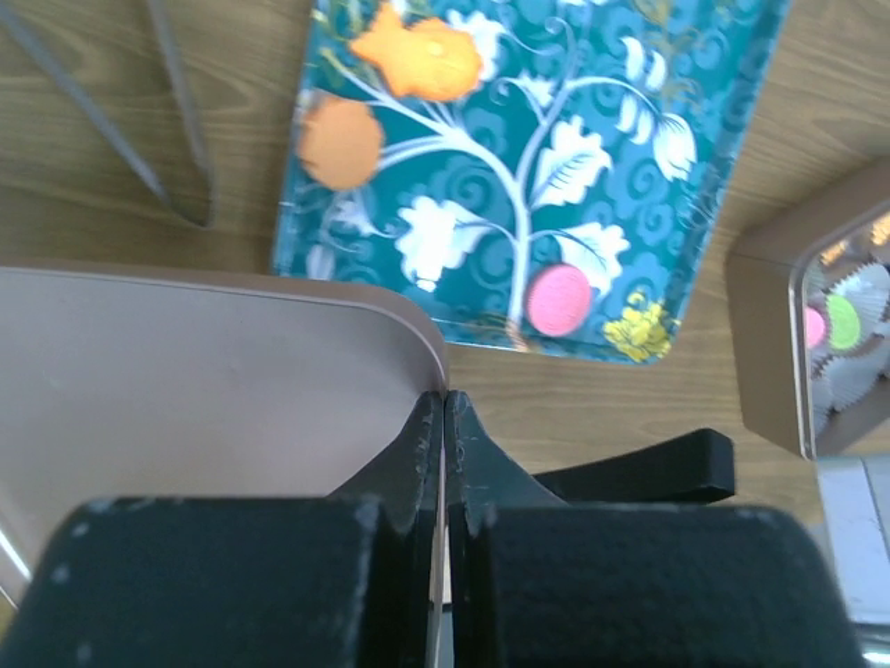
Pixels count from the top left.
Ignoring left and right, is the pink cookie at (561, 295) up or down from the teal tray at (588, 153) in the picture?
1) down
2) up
1)
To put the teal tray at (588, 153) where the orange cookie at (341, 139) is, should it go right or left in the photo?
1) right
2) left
2)
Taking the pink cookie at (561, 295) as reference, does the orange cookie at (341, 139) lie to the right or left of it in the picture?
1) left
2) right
1)
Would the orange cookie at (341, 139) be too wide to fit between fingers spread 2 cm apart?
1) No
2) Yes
2)
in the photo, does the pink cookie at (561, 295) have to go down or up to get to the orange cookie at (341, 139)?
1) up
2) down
1)
